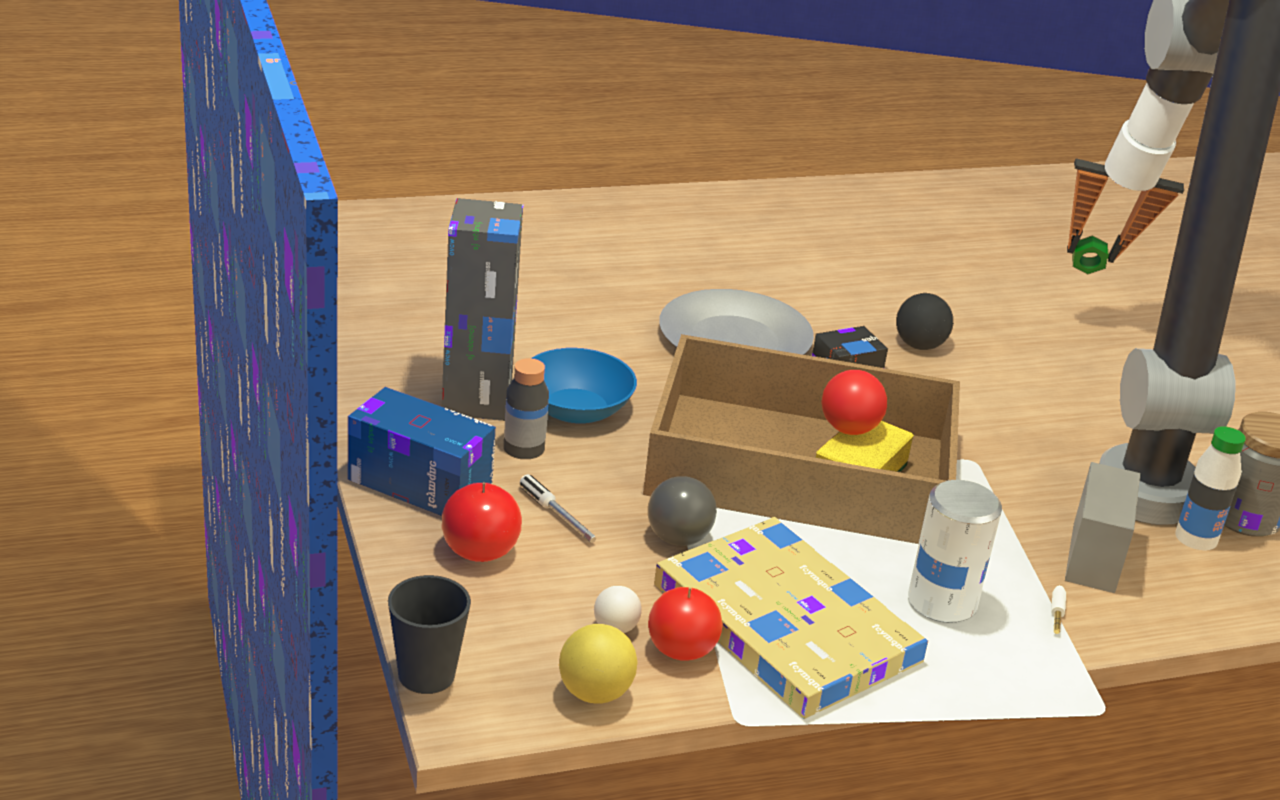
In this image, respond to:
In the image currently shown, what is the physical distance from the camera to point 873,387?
178.0 cm

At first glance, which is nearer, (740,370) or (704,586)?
(704,586)

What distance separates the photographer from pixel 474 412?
6.067 ft

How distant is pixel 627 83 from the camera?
4.311 metres

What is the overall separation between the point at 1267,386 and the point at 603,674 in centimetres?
100.6

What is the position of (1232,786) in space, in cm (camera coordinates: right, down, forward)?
(81.0, 52.8, 240.8)

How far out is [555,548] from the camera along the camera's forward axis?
1.678 metres

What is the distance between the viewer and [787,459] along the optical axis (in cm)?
171.3

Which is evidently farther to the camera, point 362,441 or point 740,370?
point 740,370

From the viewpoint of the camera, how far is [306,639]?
4.343ft

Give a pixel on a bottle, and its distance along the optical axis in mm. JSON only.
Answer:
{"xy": [526, 411], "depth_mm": 1766}

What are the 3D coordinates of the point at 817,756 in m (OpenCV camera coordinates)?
(0.240, 0.482, 2.382)

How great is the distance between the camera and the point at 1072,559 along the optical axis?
66.67 inches

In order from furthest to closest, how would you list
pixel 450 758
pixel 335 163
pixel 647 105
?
pixel 647 105 → pixel 335 163 → pixel 450 758

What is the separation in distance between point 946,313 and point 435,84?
7.921ft

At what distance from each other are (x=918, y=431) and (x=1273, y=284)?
68.4 centimetres

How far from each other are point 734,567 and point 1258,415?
0.578m

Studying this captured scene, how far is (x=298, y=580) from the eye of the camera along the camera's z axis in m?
1.342

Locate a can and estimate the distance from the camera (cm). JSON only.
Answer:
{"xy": [954, 550], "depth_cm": 158.9}
